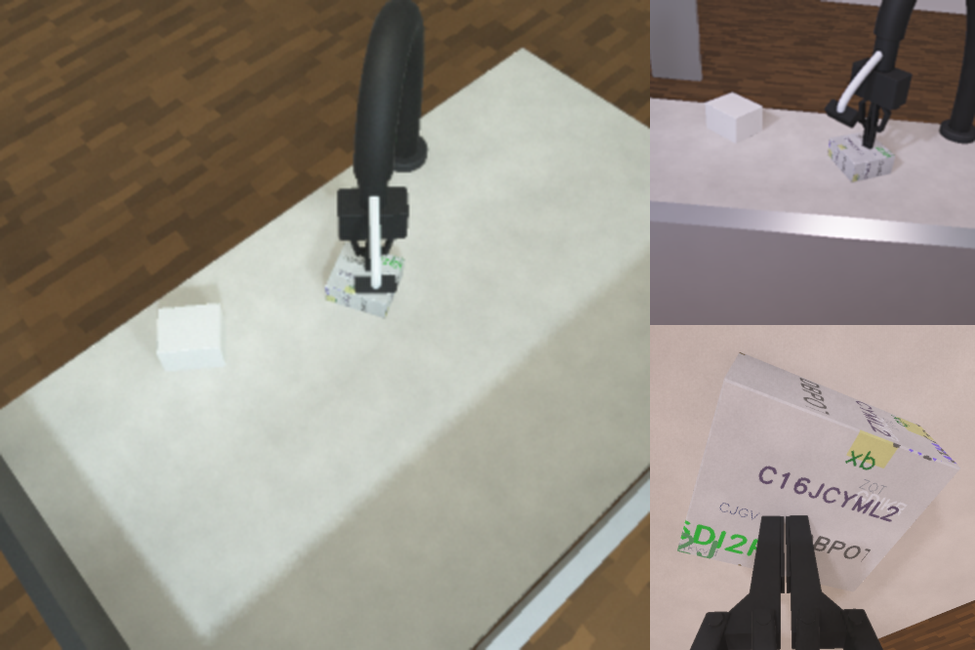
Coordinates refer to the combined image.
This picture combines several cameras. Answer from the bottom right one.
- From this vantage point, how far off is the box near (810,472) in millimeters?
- The depth is 121 millimetres.
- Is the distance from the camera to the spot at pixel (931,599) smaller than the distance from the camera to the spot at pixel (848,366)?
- No
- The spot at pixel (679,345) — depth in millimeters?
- It's 126 millimetres away.
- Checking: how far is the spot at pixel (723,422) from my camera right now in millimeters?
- Roughly 103 millimetres from the viewpoint.
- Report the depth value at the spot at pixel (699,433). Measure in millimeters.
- The depth is 153 millimetres.
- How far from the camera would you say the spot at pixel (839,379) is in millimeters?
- I'd estimate 143 millimetres.
